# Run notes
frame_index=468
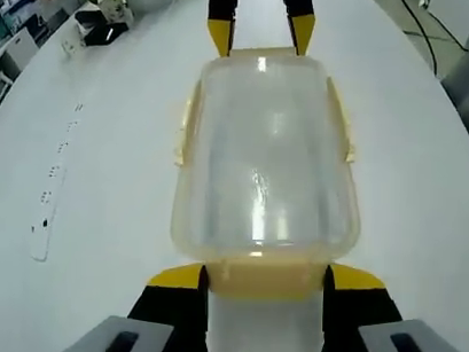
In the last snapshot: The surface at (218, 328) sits 180 mm from the camera.
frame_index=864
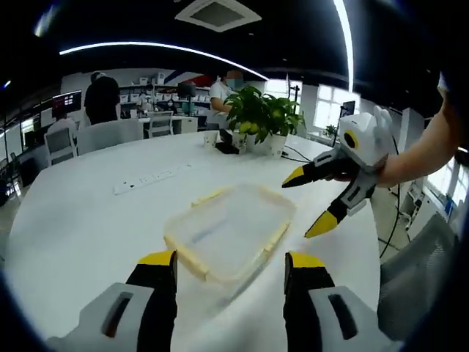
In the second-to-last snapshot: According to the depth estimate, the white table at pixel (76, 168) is 291 mm from the camera.
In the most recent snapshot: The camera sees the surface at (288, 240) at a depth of 250 mm.
